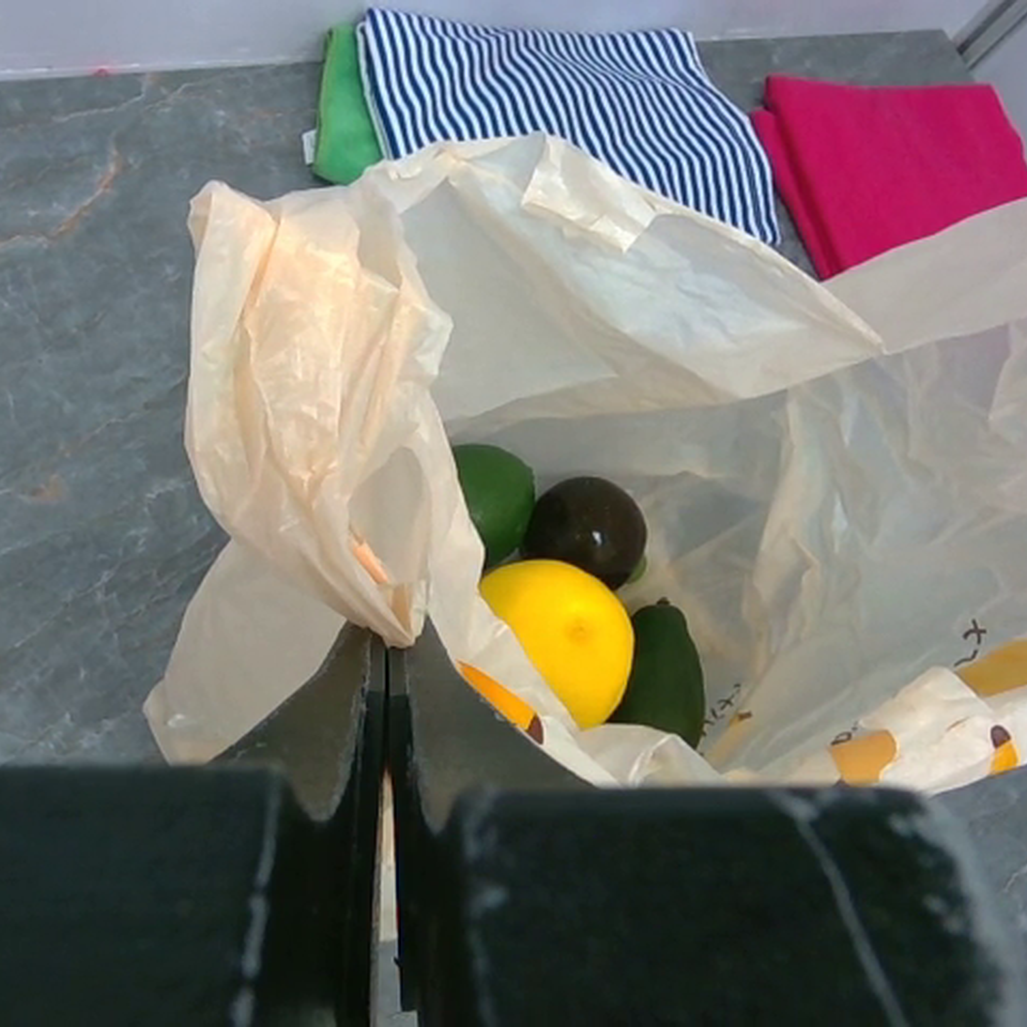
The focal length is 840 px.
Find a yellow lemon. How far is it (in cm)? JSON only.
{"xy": [559, 632], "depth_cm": 33.0}
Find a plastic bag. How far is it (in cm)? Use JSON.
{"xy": [645, 322], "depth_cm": 24.8}
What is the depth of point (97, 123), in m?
0.506
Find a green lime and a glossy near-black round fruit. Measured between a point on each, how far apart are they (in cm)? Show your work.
Green lime: at (491, 497), depth ≈ 41.8 cm
Glossy near-black round fruit: at (585, 529), depth ≈ 42.4 cm
Gap across the image ≈ 5.1 cm
Depth gap = 42.4 − 41.8 = 0.6 cm
Distance = √(gap across the image² + depth gap²) = √(5.1² + 0.6²) = 5.1 cm
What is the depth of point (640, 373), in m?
0.277
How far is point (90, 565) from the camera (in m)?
0.419
